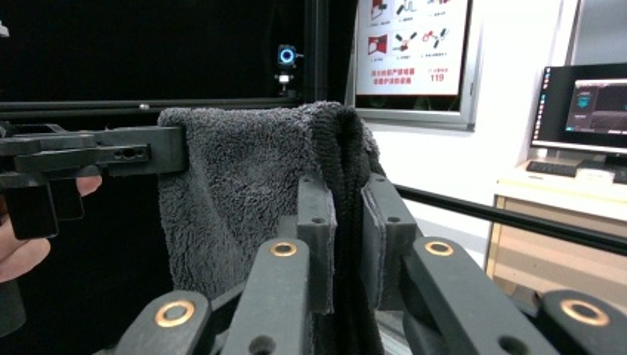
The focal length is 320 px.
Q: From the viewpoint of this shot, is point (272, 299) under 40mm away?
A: no
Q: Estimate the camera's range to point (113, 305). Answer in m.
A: 1.239
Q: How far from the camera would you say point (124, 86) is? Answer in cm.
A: 101.9
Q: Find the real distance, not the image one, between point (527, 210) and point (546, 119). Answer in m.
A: 0.519
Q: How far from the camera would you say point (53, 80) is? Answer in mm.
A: 896
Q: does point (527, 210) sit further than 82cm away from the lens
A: yes
